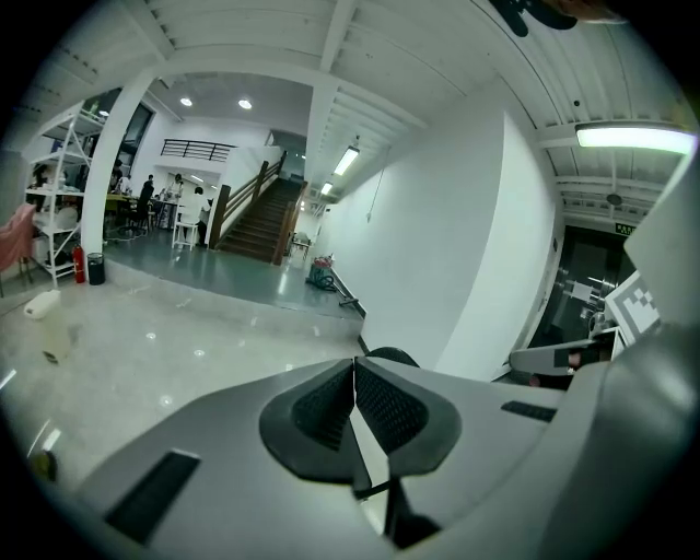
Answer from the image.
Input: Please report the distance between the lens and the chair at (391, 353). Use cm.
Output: I'd say 53.8 cm.
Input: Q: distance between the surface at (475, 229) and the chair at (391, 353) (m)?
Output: I get 0.889 m.
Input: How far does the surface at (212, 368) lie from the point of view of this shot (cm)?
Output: Roughly 89.3 cm.
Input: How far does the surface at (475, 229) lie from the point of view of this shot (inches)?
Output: It's 33.6 in away.
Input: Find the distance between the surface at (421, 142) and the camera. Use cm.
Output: 152.8 cm or so.
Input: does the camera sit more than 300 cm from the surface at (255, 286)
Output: no
